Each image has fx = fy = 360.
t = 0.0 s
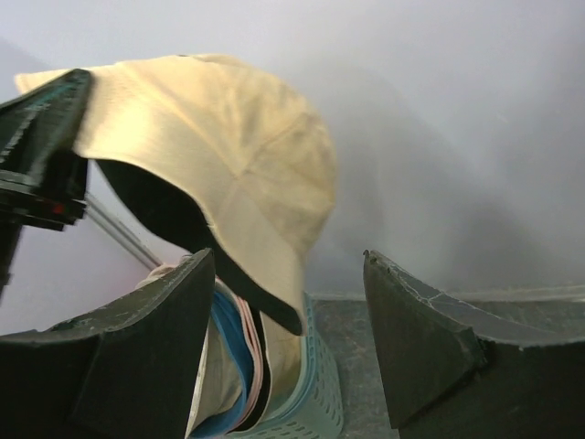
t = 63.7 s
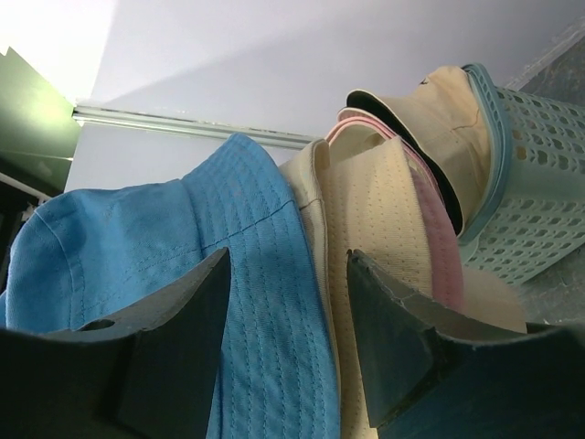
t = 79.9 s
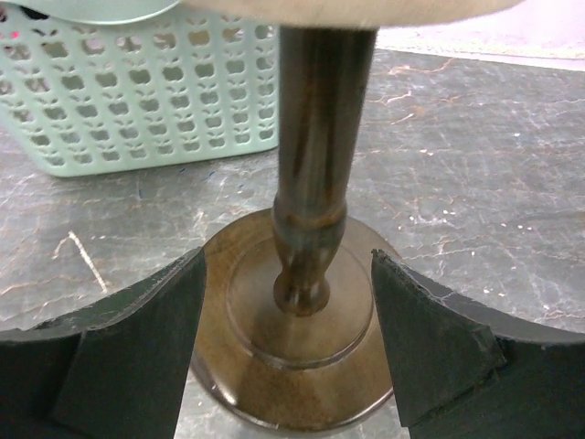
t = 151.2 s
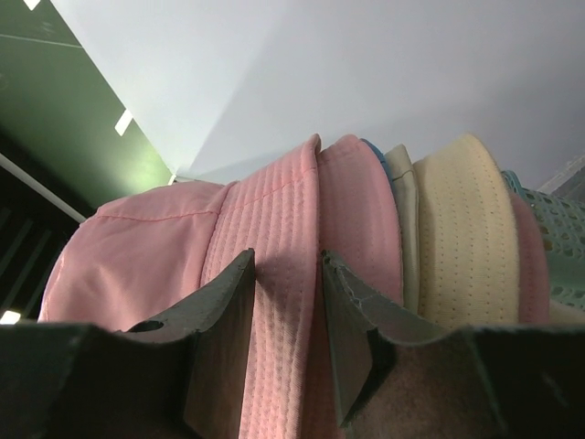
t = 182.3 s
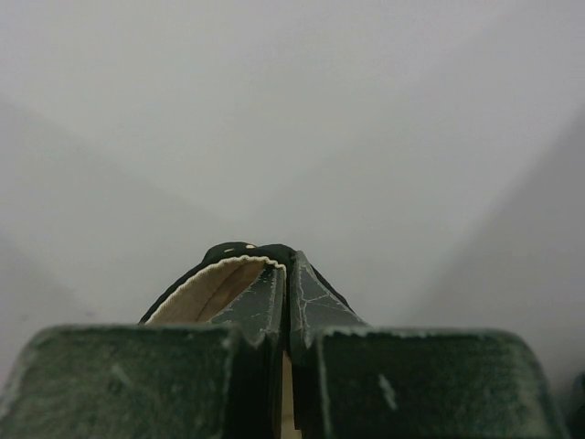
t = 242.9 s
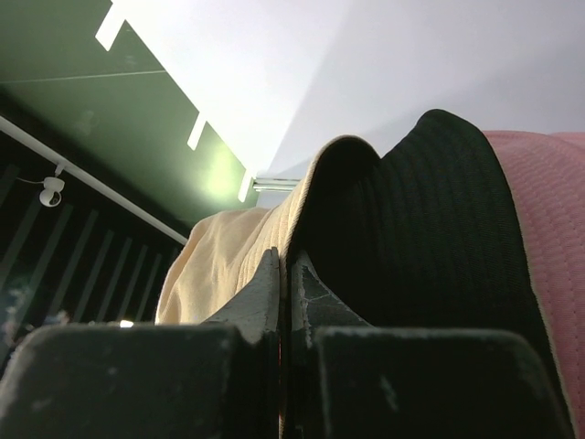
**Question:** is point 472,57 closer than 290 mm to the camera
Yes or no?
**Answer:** No.

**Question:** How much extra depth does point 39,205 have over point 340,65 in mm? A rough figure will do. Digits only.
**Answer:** 962

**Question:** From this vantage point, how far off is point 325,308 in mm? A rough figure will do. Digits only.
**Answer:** 87

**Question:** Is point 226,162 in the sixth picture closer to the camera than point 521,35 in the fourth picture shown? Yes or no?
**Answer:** No.

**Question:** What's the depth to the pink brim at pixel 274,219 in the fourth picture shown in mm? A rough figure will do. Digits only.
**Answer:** 158

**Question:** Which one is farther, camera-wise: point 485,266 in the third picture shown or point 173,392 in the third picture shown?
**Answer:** point 485,266 in the third picture shown

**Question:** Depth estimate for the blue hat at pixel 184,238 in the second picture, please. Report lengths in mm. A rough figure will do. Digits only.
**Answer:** 171

